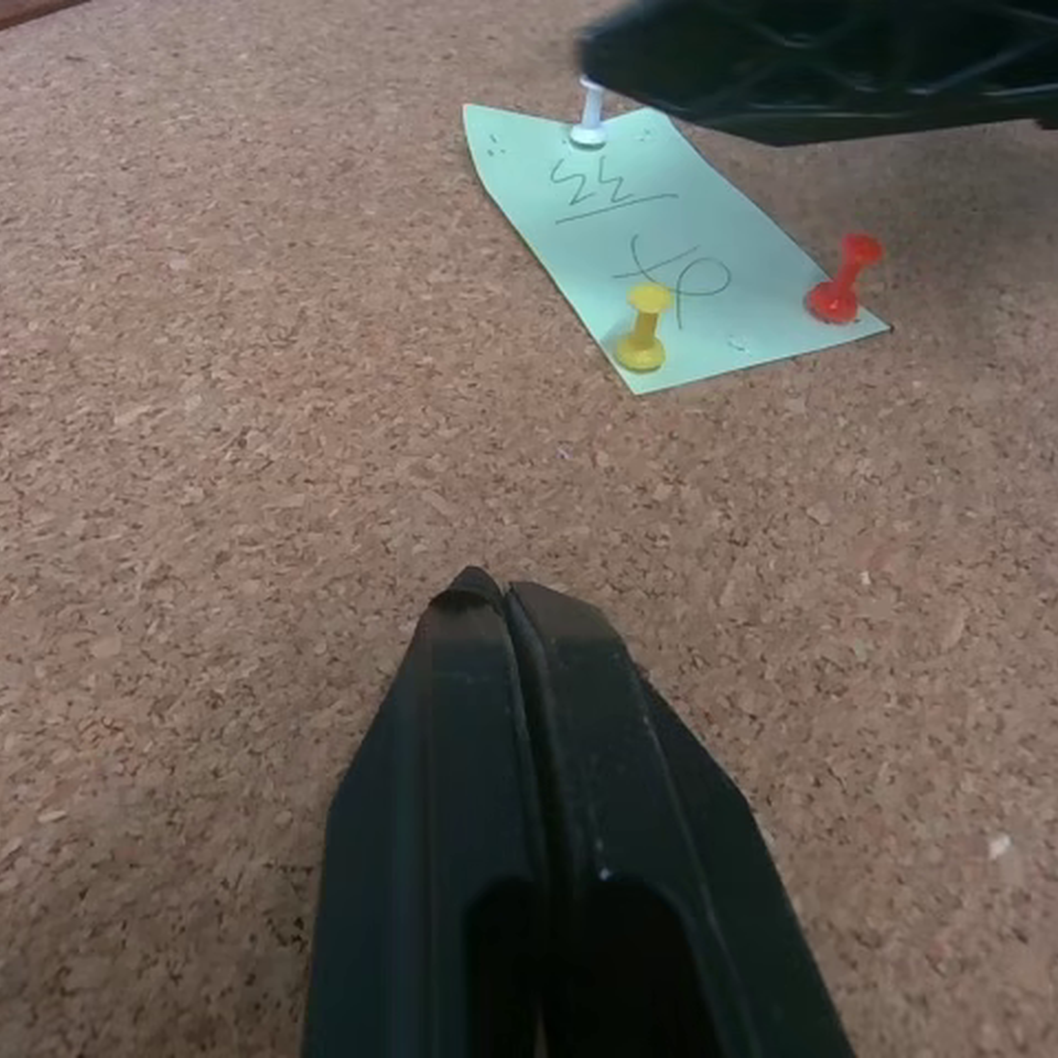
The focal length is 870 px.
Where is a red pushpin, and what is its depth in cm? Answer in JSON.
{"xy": [832, 298], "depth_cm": 14.5}
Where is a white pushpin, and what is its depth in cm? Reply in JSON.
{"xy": [587, 133], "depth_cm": 17.7}
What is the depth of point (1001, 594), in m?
0.113
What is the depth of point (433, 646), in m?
0.080
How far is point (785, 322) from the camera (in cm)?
14.5
